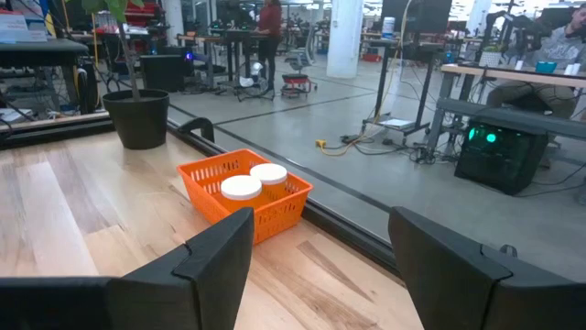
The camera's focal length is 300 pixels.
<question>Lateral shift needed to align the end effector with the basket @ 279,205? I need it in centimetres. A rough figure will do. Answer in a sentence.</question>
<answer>Laterally, the basket @ 279,205 lies away from the gripper tips by 3 cm to the left.</answer>
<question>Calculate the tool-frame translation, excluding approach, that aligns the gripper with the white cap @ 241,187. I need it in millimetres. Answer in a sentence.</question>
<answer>In gripper coordinates, pointing the fingers straight at the white cap @ 241,187 calls for a shift of 69 mm to the left and 81 mm down.</answer>
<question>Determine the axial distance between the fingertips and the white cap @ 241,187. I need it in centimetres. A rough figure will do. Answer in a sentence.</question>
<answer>The along-axis distance from the fingertips to the white cap @ 241,187 works out to 20 cm.</answer>
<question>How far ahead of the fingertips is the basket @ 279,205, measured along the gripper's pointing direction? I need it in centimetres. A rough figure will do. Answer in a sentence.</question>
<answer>Along the gripper's pointing direction, the basket @ 279,205 lies ahead of the fingertips by 20 cm.</answer>
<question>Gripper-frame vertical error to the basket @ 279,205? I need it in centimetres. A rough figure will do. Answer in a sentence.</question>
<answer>The TCP, moving up or down in the gripper's frame to center on the basket @ 279,205, needs to go 10 cm down.</answer>
